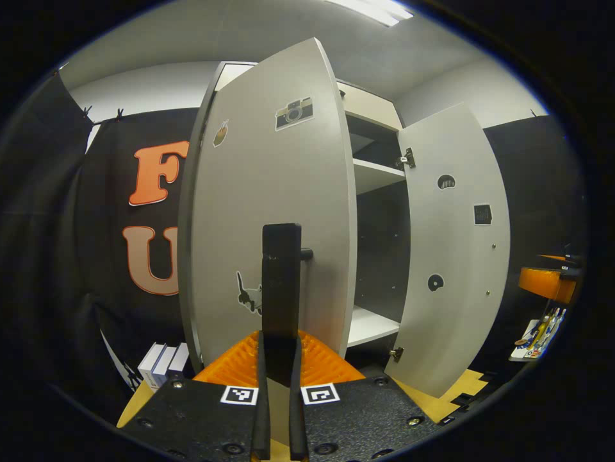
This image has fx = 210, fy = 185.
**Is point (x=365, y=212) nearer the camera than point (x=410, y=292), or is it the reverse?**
Point (x=410, y=292) is closer to the camera.

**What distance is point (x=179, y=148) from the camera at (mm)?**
Its depth is about 520 mm.

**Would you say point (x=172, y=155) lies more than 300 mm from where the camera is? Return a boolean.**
true

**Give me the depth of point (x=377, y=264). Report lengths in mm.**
Approximately 483 mm.

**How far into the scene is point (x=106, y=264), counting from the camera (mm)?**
Approximately 414 mm.

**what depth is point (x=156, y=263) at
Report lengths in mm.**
Estimated at 486 mm.

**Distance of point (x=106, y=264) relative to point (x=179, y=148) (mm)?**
That's roughly 508 mm.

